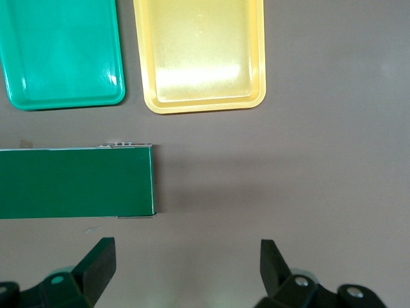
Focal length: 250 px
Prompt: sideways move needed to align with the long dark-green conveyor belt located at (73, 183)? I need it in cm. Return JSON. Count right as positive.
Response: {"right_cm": -26.8}

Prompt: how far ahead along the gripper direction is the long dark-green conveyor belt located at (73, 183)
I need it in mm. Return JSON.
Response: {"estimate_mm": 358}

